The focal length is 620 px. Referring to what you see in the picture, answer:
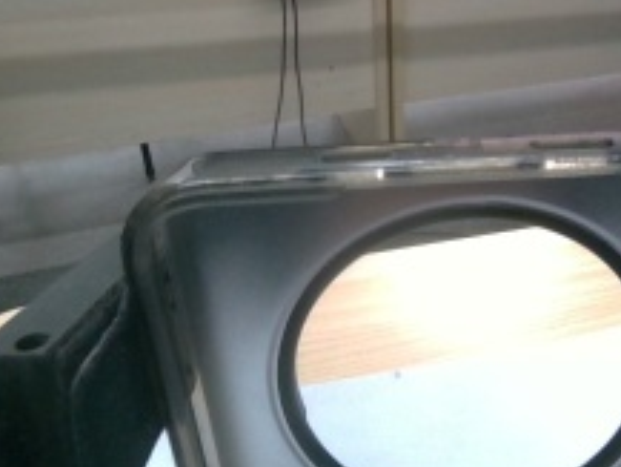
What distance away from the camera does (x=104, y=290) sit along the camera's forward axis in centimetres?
7.8

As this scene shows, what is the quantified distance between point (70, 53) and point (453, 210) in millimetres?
1280

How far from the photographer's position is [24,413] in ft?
0.227

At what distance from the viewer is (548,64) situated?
1.439 metres

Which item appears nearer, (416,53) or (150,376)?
(150,376)

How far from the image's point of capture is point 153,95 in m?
1.293

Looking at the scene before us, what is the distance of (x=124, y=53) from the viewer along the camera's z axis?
4.047 feet

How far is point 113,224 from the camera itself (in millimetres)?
1630

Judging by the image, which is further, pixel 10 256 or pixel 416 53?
pixel 10 256

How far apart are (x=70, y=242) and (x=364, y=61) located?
830 millimetres

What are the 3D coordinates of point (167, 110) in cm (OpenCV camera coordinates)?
(-28.6, -25.3, 131.6)

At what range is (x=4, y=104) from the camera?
4.109ft

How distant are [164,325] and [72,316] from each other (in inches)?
0.43

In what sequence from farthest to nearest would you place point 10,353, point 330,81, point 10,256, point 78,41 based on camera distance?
point 10,256 > point 330,81 > point 78,41 > point 10,353

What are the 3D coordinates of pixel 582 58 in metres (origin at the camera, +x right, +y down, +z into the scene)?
(0.674, -0.434, 1.443)

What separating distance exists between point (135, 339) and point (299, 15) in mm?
1253

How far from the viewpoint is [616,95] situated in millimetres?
1937

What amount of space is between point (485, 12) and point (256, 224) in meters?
1.413

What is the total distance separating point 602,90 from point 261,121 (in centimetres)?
128.1

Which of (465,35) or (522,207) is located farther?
(465,35)

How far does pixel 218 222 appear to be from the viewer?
0.076 m

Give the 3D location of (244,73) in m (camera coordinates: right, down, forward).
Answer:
(-0.131, -0.330, 1.294)

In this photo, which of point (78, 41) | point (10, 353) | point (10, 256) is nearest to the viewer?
point (10, 353)
